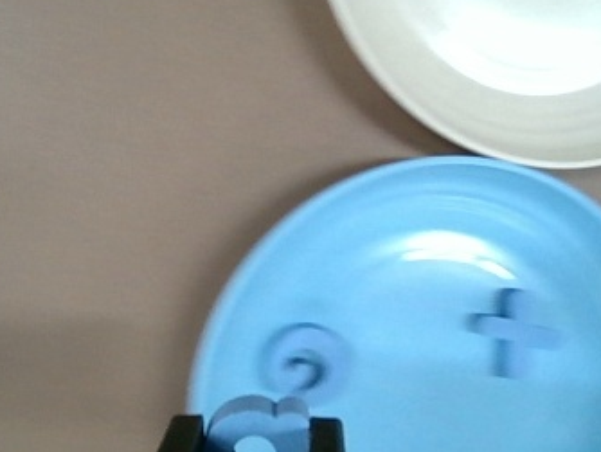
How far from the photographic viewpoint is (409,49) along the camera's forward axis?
267 mm

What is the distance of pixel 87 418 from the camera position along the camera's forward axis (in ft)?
0.908

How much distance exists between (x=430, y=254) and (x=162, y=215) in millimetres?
109

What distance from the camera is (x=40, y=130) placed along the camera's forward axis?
0.262m

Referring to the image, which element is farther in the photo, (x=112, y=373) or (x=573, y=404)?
(x=573, y=404)

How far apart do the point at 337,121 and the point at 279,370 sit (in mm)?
101

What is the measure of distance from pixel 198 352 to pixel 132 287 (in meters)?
0.037

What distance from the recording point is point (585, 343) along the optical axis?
0.297 meters

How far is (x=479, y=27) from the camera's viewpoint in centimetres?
27.8

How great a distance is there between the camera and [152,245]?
27.3cm

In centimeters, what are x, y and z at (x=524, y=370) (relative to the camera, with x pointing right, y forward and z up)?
(9.4, 29.4, -6.1)

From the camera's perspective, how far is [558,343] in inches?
11.63

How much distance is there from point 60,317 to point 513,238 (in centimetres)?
18.4

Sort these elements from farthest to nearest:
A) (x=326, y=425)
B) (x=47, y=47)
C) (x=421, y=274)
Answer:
(x=421, y=274) → (x=47, y=47) → (x=326, y=425)

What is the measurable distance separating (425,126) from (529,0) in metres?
0.066

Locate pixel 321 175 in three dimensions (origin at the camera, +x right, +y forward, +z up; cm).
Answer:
(0.8, 28.0, 2.0)

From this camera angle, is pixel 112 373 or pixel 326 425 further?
pixel 112 373

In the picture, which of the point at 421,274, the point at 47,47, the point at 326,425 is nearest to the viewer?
the point at 326,425

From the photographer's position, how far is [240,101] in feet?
0.892

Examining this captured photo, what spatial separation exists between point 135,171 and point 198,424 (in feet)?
0.437

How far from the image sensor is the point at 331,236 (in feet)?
0.892

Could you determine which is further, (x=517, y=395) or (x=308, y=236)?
(x=517, y=395)

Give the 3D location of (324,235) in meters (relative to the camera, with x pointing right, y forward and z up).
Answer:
(0.009, 0.270, -0.003)
